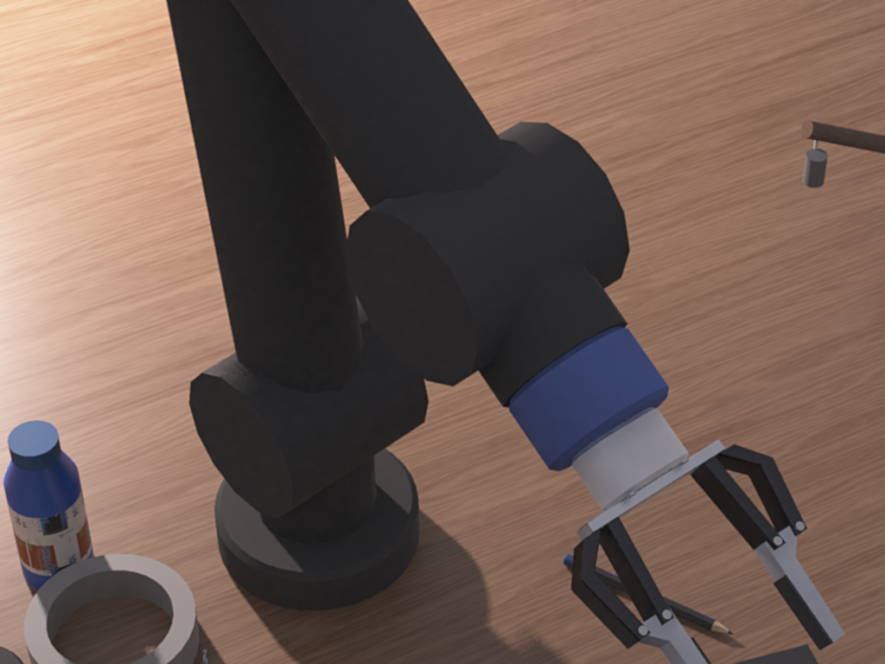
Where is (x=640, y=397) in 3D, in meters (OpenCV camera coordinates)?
(0.095, 0.031, 1.025)

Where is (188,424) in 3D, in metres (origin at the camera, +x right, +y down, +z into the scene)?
(-0.170, 0.062, 1.429)

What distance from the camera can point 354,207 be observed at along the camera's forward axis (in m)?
1.60

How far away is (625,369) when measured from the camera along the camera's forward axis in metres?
1.03

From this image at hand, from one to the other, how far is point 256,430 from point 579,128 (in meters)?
0.54

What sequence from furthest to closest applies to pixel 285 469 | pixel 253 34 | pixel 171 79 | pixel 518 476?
1. pixel 171 79
2. pixel 518 476
3. pixel 285 469
4. pixel 253 34

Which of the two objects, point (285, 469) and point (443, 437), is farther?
point (443, 437)

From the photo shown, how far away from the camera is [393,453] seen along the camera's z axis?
140.6cm

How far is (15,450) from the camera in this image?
4.118 feet

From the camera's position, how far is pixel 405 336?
1069mm

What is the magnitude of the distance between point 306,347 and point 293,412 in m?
0.04

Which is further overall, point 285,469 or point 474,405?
point 474,405

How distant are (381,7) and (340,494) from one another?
35.5 centimetres

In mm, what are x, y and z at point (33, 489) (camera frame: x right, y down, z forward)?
(-243, 94, 1266)

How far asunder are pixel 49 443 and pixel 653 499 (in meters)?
0.39

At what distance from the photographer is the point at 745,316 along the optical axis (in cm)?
150.2

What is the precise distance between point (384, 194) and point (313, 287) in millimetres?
149

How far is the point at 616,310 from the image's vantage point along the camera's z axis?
105.5 cm

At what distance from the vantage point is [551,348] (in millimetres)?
1026

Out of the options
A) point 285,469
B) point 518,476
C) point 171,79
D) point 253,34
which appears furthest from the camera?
point 171,79

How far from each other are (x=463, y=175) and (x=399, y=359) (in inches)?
4.23

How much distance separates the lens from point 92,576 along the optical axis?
51.25 inches
